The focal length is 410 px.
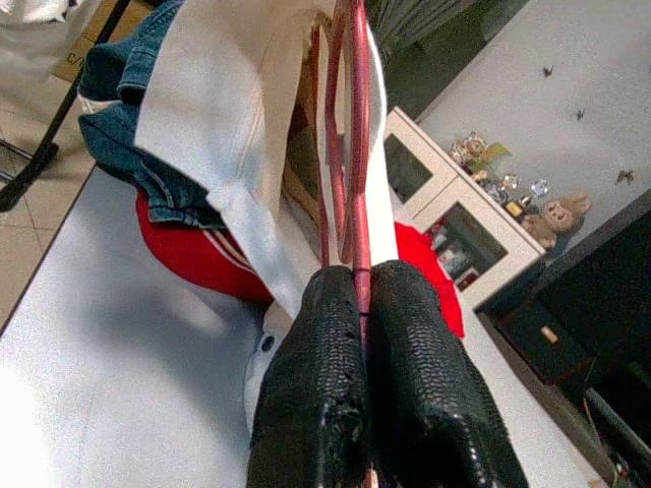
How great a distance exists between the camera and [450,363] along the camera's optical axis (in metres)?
0.061

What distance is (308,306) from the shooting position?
0.248 feet

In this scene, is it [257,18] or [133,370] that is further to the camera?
[133,370]

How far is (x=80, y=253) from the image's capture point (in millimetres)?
245

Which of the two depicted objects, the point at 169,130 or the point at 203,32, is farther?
the point at 169,130

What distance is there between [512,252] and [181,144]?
128.6 centimetres

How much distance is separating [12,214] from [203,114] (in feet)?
4.120

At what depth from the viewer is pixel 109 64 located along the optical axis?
39.4 centimetres

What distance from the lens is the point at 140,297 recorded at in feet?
0.820

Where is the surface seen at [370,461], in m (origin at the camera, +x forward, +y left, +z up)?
(0.061, -0.007, -0.033)

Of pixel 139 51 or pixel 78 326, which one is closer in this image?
pixel 78 326

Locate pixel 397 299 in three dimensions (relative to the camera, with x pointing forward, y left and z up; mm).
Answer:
(75, -13, -11)

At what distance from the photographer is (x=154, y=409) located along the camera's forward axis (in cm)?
20.3

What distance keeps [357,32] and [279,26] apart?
91 millimetres

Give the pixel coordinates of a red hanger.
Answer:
(347,132)

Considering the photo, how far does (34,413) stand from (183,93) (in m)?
0.158

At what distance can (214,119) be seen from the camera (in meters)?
0.215

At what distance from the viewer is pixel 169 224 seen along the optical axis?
272 mm
